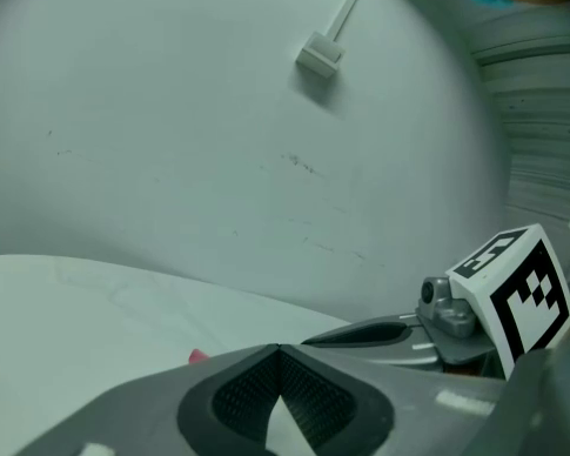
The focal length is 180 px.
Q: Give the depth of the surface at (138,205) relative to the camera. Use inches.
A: 11.2 inches
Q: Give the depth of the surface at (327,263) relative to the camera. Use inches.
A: 17.3 inches
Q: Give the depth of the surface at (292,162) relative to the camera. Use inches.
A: 14.6 inches
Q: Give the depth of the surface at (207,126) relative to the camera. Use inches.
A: 12.1 inches
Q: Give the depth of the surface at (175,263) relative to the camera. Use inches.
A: 12.6 inches
